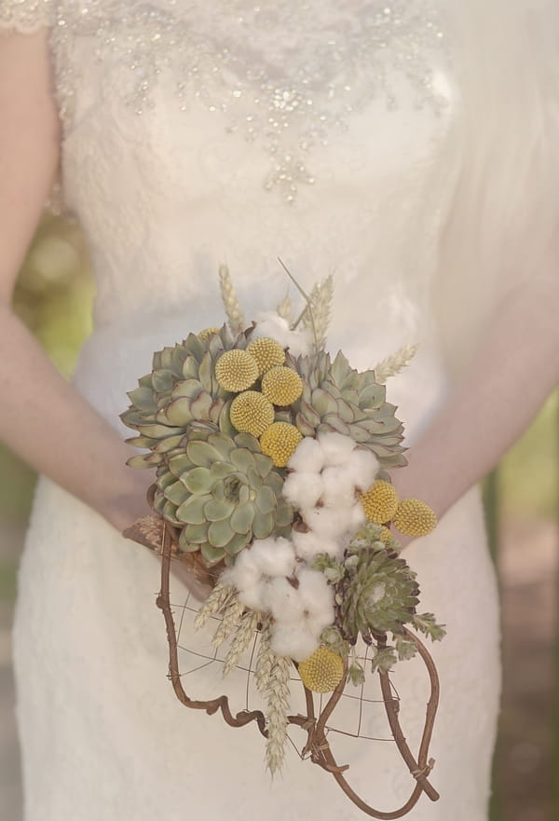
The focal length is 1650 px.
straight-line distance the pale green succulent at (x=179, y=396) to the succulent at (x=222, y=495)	3.1 inches
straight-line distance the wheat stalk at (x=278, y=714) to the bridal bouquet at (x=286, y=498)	6.1 inches
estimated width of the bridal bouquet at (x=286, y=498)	7.7 inches
